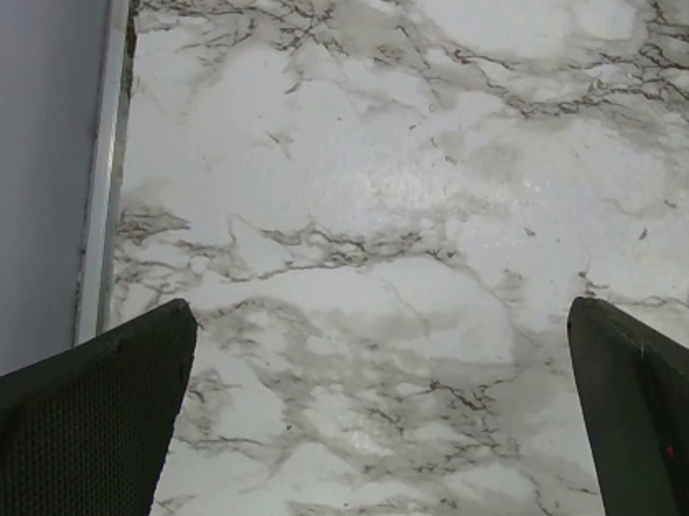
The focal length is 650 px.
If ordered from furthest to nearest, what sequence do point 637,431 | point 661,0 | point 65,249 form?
point 65,249
point 661,0
point 637,431

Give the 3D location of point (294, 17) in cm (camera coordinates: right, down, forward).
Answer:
(-2.6, -12.7, 34.0)

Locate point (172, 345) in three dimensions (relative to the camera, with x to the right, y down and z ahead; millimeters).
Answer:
(-35, 18, 140)

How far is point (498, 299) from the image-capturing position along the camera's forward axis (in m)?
0.319

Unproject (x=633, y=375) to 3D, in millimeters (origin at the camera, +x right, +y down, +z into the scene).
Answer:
(49, 20, 105)

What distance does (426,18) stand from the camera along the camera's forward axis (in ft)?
1.069

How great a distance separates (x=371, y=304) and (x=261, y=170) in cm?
9.1

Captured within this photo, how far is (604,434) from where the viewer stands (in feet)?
0.401

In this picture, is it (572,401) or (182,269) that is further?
(182,269)

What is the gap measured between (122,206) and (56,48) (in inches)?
3.61

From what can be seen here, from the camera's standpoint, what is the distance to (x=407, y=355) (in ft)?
1.076

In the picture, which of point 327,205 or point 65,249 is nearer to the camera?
point 327,205

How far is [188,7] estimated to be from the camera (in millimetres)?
352

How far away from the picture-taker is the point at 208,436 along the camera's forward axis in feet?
1.148

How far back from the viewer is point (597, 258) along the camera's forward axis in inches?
12.15

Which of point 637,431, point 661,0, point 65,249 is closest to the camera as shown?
point 637,431

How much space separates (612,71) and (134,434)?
0.922 feet

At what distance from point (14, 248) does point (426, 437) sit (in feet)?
0.758

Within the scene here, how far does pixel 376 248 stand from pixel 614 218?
0.120 m

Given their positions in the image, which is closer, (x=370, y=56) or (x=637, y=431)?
(x=637, y=431)

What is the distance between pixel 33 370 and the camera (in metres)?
0.106

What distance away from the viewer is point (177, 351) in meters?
0.142

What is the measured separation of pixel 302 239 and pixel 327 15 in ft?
0.387
